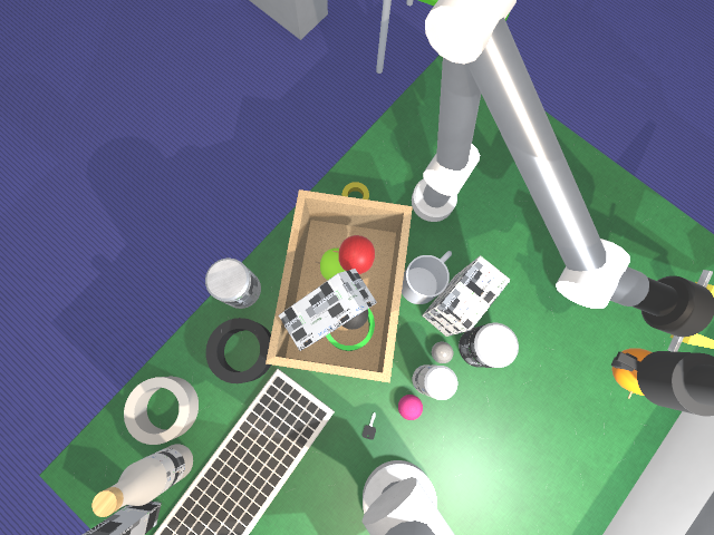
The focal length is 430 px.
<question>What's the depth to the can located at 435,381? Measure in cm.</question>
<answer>67.1</answer>
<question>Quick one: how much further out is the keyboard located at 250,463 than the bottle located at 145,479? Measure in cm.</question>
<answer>14.2</answer>
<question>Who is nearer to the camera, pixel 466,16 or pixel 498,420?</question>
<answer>pixel 466,16</answer>
